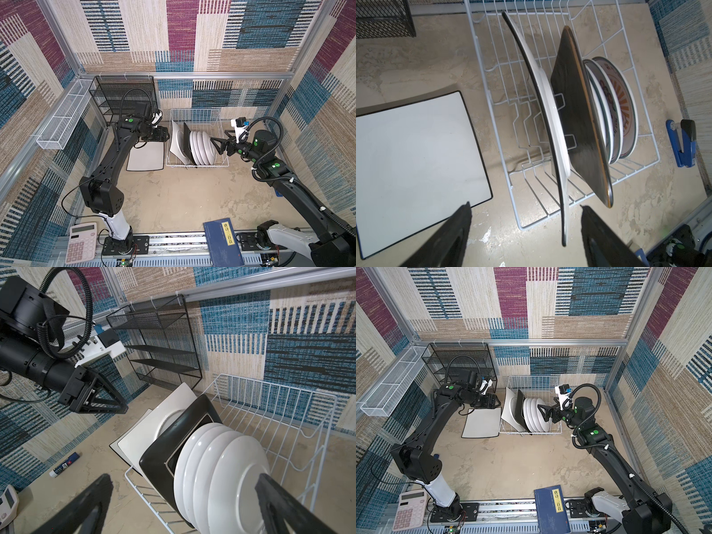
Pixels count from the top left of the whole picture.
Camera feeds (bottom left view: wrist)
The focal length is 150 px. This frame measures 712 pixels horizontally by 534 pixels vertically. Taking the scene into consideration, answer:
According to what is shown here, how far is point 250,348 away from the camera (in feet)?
1.54

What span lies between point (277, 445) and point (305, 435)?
8.8cm

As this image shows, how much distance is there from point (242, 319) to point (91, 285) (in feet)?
2.07

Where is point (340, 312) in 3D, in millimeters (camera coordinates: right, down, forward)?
(345, -175, 302)

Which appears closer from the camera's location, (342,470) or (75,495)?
(342,470)

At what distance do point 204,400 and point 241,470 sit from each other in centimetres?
14.9

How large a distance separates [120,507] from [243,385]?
1.769ft

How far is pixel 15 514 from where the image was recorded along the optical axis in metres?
0.49

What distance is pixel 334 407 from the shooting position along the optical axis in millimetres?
351

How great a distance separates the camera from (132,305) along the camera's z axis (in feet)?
2.11

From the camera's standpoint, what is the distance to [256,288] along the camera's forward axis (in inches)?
12.97

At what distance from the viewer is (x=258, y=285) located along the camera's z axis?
0.32 metres

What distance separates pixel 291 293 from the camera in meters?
0.33

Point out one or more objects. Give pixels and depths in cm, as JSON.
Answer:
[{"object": "outermost round plate", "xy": [227, 470], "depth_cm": 24.7}, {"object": "small tube", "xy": [65, 464], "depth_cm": 58.3}]

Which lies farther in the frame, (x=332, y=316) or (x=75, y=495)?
(x=75, y=495)

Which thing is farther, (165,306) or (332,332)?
(165,306)

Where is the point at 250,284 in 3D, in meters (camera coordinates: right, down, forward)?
(0.168, -0.251, 0.336)

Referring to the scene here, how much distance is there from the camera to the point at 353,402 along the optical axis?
0.37 m
